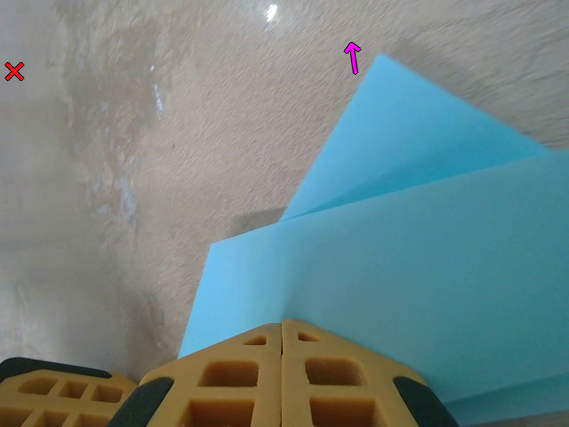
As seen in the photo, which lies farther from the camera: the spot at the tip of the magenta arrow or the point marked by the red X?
The point marked by the red X.

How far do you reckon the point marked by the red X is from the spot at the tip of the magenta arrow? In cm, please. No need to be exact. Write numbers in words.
Twenty-two centimetres.

